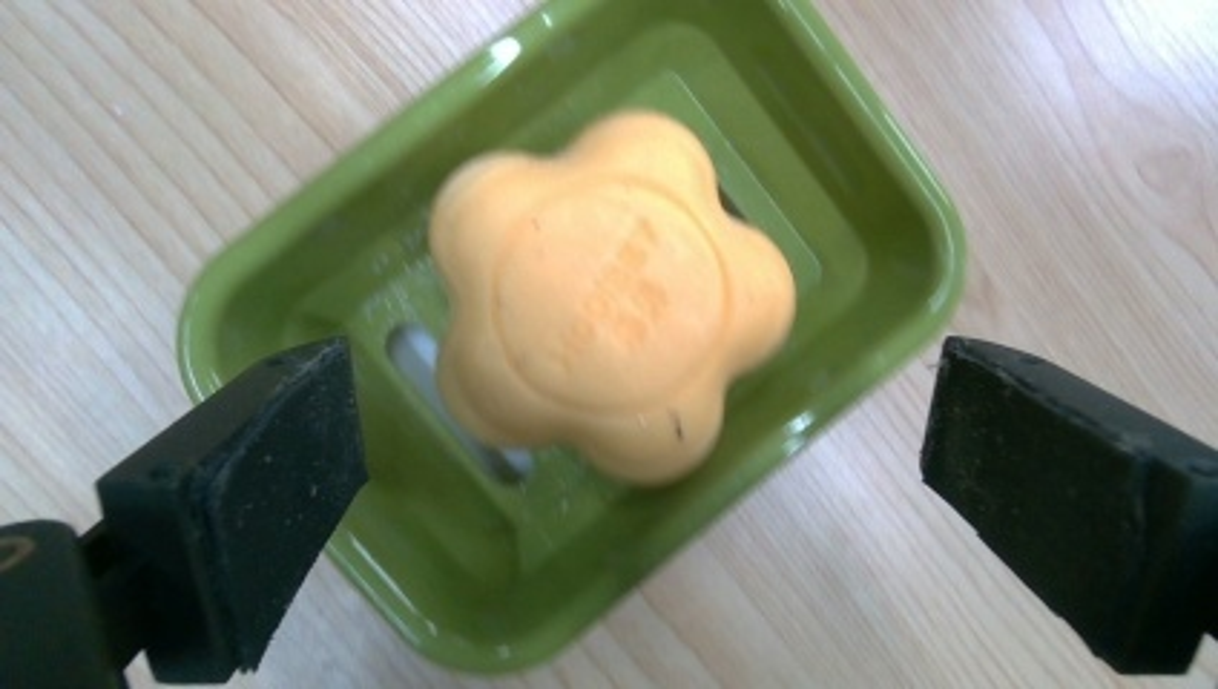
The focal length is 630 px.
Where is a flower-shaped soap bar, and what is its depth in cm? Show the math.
Pixel: (624, 291)
Edges: (606, 119), (622, 478)
Apparent size = sqrt((622 - 606)**2 + (478 - 119)**2) = 359 px
Actual size ~ 5.9 cm
Depth = focal length * actual size / apparent size = 630 * 5.9 / 359 = 10.4 cm
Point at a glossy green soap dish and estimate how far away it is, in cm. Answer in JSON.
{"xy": [492, 561], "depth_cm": 12.5}
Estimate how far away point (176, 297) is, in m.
0.139
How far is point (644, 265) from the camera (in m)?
0.095
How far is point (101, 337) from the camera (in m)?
0.138
